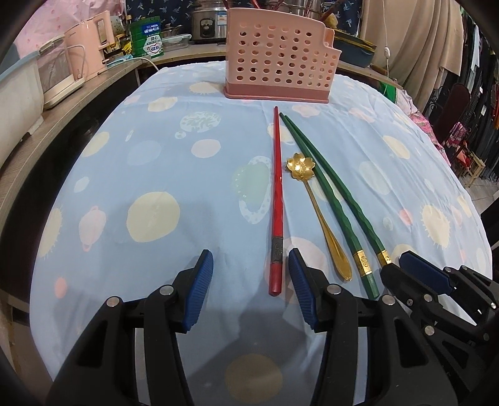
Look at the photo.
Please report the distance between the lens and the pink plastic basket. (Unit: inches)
8.3in

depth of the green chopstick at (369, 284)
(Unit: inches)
4.3in

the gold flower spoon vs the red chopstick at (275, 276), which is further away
The gold flower spoon

